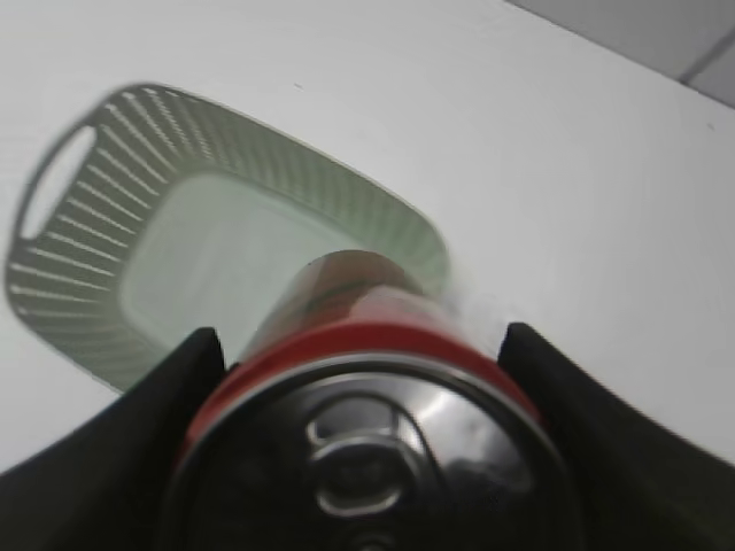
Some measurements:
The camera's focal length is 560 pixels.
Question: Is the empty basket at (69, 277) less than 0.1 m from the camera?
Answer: Nope

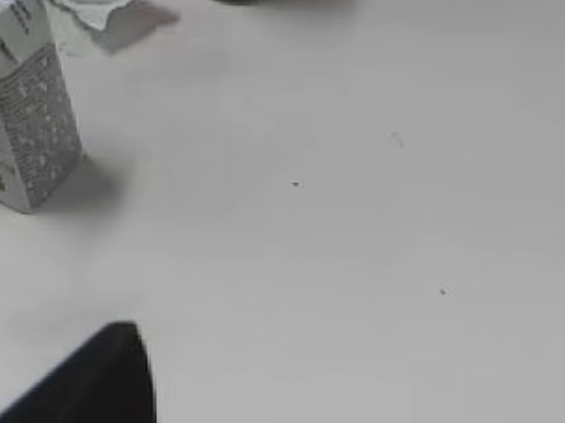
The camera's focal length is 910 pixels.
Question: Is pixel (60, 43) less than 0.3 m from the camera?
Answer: Nope

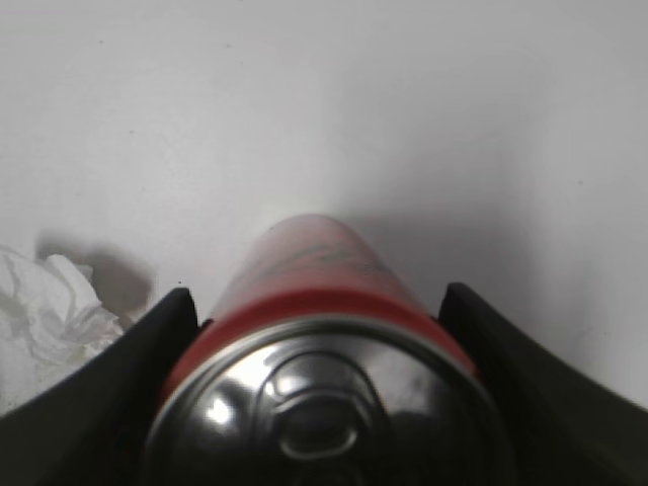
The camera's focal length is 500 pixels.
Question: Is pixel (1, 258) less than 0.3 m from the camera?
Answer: Yep

